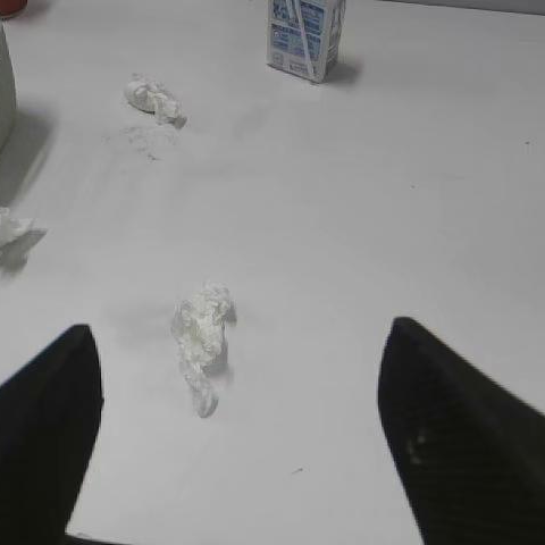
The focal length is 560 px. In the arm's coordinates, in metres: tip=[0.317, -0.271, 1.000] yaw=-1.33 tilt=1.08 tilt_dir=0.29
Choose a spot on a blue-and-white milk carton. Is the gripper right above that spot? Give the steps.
Blue-and-white milk carton: pixel (304, 36)
Where the gripper would land: below the picture
Offset right in the picture ~ 0.047 m
Offset up in the picture ~ 0.405 m
Picture right, in the arm's axes = (cos(yaw), sin(yaw)) = (cos(-1.33), sin(-1.33)) = (0.238, -0.971)
Picture up, in the arm's axes = (-sin(yaw), cos(yaw)) = (0.971, 0.238)
Move = offset right * picture right + offset up * picture up = 0.047 * (0.238, -0.971) + 0.405 * (0.971, 0.238) = (0.404, 0.051) m
Target = tip + move = (0.317, -0.271) + (0.404, 0.051) = (0.721, -0.220) m
Distance to move = sqrt(0.404**2 + 0.051**2) = 0.407 m
Lined up (within 0.02 m)? 0.407 >= 0.02, so no
